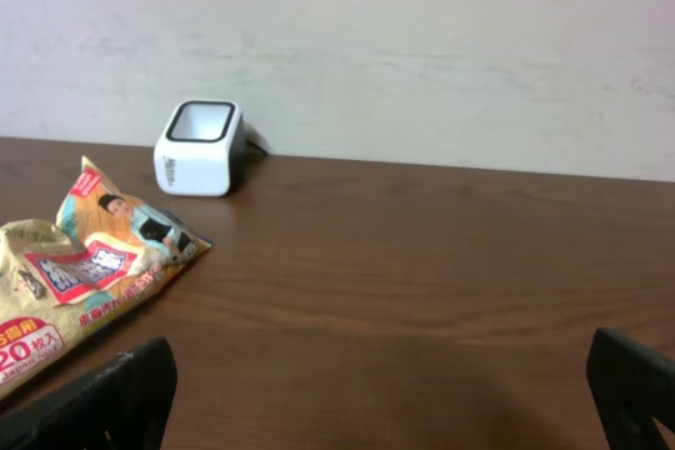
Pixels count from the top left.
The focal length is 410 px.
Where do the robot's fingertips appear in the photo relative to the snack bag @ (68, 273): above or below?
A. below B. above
A.
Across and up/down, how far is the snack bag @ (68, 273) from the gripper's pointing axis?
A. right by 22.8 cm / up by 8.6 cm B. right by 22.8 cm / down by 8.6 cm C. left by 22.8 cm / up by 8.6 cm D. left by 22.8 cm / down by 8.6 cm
D.
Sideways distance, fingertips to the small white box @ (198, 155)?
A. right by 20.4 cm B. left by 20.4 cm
B.
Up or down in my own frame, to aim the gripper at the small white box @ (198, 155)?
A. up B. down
B.
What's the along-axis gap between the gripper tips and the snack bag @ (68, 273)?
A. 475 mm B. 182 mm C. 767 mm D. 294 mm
B.
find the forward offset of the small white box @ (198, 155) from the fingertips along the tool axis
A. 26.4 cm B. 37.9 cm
B.
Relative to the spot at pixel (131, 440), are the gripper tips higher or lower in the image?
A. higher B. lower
A.
